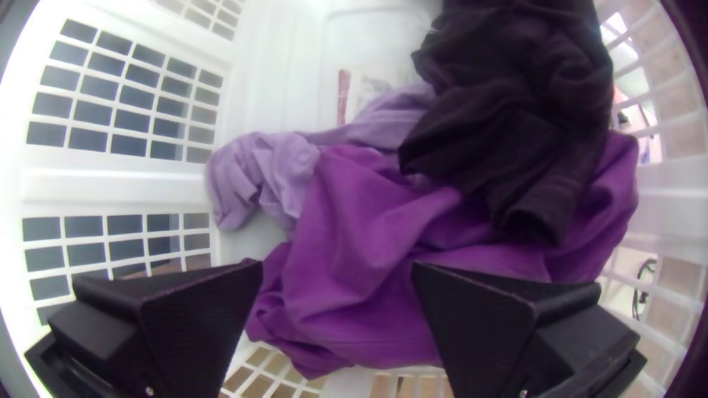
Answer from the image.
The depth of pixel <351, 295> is 12 cm.
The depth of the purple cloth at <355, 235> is 12 cm.
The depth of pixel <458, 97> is 12 cm.
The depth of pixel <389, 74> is 23 cm.
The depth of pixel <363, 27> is 23 cm.
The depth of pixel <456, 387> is 7 cm.
